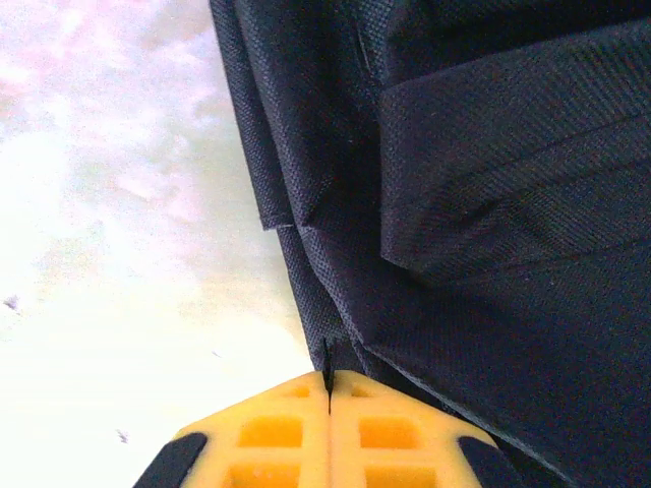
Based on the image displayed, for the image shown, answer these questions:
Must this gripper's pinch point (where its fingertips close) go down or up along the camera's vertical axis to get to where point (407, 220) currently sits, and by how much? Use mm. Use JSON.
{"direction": "up", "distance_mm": 37}

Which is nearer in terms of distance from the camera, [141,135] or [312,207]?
[312,207]

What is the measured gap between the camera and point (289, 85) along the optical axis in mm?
123

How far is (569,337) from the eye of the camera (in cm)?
13.5

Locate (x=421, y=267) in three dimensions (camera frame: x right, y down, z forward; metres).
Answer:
(0.030, 0.008, 0.125)

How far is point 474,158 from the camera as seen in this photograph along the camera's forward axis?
113mm

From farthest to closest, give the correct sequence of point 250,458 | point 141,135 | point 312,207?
point 141,135
point 312,207
point 250,458

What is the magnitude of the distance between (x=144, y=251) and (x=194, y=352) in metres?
0.04

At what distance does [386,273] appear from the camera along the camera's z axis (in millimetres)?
122

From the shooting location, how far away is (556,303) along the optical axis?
0.441 ft

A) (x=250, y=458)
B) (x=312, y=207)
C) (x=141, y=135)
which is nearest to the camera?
(x=250, y=458)

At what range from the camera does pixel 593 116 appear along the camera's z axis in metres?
0.11

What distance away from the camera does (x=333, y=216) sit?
119mm

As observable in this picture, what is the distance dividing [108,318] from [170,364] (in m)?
0.03

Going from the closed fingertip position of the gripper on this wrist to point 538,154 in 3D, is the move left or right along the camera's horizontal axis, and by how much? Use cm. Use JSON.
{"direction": "right", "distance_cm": 6.1}

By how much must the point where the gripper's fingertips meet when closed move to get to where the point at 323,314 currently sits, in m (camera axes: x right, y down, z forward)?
(-0.002, -0.007, 0.034)

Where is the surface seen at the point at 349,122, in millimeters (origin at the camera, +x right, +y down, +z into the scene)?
(8, -40, 133)

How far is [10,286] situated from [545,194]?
0.18 meters

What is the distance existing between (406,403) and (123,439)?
117 mm

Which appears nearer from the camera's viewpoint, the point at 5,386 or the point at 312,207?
the point at 312,207

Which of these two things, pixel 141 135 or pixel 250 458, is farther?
pixel 141 135

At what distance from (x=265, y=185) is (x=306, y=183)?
18 mm

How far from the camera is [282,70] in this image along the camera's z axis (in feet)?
0.40

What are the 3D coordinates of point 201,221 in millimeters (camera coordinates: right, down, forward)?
(-43, -8, 140)

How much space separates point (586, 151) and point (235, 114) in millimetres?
110

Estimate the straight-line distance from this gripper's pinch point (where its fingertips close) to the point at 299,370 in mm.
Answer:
51

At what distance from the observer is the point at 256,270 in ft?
0.46
